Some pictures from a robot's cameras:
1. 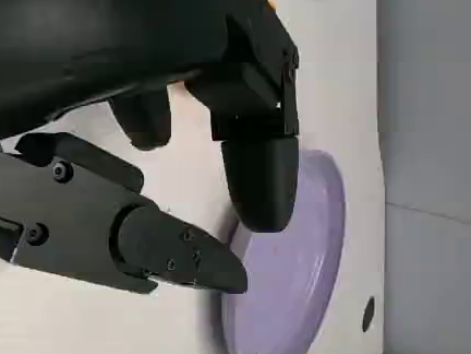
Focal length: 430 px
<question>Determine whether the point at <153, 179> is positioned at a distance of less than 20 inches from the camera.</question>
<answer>yes</answer>
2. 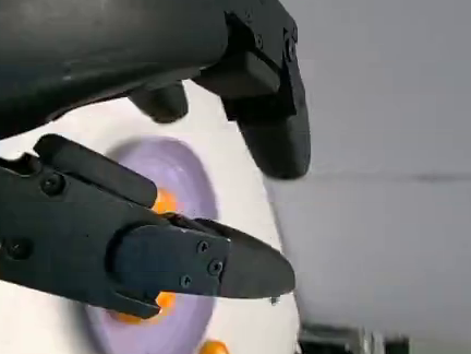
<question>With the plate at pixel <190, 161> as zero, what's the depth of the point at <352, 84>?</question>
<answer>about 4.6 inches</answer>
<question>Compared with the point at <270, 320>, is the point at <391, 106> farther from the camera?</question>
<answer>no</answer>
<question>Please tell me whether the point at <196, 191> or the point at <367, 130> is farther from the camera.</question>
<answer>the point at <367, 130></answer>
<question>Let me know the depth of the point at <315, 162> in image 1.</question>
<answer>about 14.4 inches</answer>
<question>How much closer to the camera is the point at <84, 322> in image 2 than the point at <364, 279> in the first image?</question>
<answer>12.6 inches</answer>
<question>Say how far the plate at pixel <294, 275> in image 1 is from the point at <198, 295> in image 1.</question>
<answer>about 5.5 inches</answer>
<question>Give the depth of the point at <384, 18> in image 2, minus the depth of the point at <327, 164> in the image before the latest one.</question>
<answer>3.0 inches</answer>
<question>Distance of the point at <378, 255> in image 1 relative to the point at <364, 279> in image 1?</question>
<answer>about 2.3 inches</answer>
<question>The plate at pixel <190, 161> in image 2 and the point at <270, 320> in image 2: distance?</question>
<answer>about 13.8 inches</answer>
